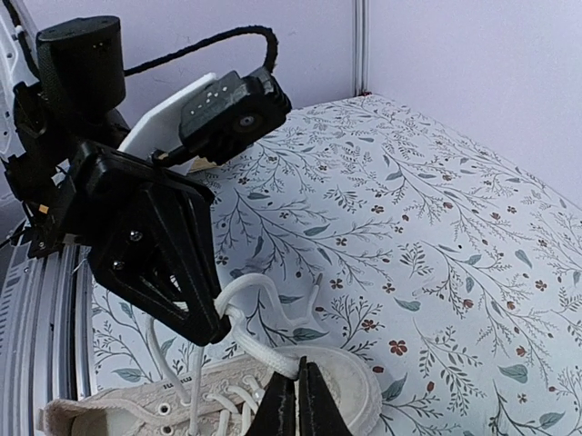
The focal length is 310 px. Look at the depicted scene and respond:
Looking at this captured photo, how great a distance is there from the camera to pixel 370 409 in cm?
17.5

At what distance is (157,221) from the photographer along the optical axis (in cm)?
13.5

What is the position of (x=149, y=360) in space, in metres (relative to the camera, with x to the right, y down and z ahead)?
(-0.136, 0.137, 0.252)

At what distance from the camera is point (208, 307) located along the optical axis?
5.16 inches

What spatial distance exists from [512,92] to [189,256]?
1.911 ft

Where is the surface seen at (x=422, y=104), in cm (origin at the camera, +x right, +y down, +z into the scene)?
(30.4, -26.2, 65.0)

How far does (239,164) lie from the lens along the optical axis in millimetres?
515

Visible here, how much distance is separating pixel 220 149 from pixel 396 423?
0.775 feet

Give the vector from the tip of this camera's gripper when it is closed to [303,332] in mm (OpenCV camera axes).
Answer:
(9, 56, 180)

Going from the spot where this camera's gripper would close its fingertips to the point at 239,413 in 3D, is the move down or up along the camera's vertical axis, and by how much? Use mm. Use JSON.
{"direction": "down", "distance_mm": 74}

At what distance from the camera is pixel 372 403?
17.7 cm

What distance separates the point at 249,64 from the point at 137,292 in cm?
65.4

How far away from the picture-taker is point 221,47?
2.001ft

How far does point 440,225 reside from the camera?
0.369 metres

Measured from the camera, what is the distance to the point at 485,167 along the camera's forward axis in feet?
1.542

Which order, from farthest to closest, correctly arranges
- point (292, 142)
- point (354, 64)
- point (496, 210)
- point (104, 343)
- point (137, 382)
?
1. point (354, 64)
2. point (292, 142)
3. point (496, 210)
4. point (104, 343)
5. point (137, 382)

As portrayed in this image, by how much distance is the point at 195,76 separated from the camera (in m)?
0.623

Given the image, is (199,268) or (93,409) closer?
(199,268)

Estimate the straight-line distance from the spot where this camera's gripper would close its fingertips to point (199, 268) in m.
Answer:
0.071

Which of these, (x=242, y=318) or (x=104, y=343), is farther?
(x=104, y=343)

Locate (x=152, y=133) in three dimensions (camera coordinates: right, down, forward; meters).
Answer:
(-0.076, -0.045, 0.153)

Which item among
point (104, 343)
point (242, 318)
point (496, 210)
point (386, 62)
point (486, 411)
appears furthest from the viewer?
point (386, 62)

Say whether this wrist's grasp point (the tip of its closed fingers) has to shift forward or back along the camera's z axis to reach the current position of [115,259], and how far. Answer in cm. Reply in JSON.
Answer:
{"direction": "forward", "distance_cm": 4.9}

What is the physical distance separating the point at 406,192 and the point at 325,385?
0.396m

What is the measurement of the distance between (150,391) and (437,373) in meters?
0.229

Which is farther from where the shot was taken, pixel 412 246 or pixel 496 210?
pixel 496 210

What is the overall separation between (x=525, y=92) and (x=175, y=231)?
577 millimetres
